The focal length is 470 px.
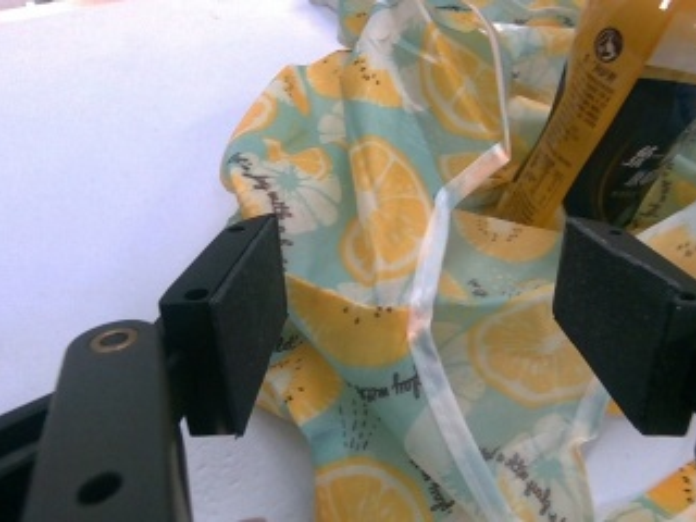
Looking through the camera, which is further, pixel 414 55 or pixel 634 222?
pixel 634 222

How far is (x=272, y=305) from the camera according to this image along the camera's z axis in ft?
0.338

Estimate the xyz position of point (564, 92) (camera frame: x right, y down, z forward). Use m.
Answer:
(0.082, -0.064, 0.173)

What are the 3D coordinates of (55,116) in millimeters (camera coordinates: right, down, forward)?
(-164, -81, 279)

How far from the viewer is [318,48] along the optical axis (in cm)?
35.2

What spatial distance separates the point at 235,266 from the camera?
0.085m

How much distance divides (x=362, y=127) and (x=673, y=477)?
17.4 centimetres

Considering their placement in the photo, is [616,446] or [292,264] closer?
[292,264]

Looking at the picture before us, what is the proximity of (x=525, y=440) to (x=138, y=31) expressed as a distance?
0.359 m

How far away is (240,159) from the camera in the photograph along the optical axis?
0.541ft

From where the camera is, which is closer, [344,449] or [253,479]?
[344,449]

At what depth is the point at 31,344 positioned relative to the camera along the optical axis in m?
0.193

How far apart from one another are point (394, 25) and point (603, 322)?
5.38 inches

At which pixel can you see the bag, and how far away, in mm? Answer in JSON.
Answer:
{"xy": [396, 327], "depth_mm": 135}

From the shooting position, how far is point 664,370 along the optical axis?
74mm

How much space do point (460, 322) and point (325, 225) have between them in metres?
0.054

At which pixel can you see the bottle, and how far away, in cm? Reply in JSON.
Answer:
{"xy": [636, 96], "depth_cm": 14.6}

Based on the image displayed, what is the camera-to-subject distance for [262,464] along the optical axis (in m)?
0.170

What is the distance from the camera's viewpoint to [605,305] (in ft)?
0.292
